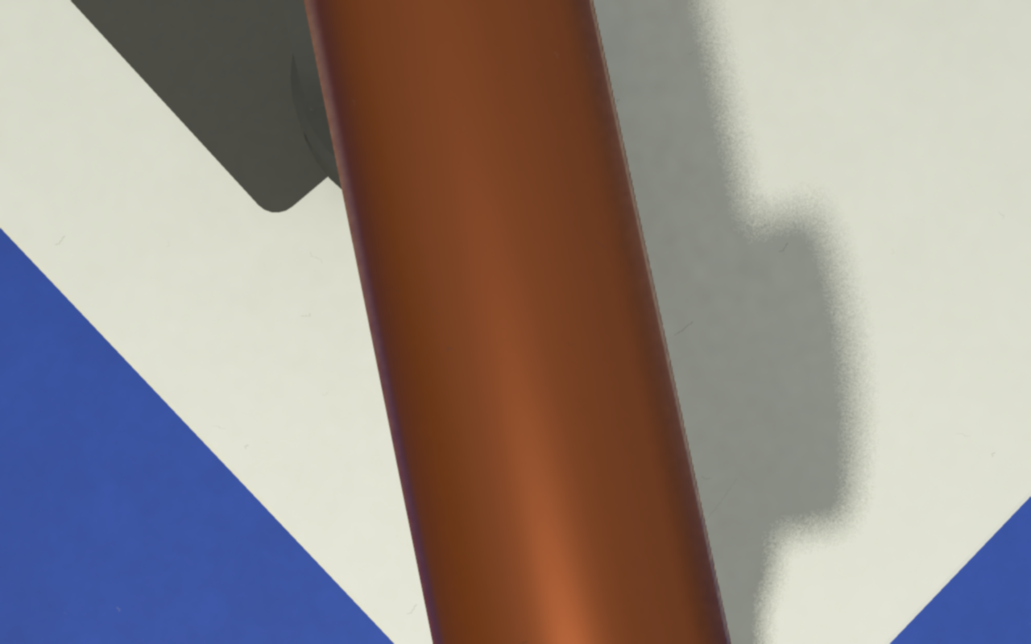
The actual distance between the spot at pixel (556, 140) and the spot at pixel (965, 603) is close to 130.8 cm.
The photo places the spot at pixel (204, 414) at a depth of 83.1 cm.
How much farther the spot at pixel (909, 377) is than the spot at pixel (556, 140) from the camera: 39.0 cm.
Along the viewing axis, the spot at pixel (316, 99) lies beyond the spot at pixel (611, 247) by 26.4 cm.
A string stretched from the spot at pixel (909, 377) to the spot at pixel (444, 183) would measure 45.0 cm.
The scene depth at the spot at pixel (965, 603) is 164.5 cm.
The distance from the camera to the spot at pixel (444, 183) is 43.9 cm.
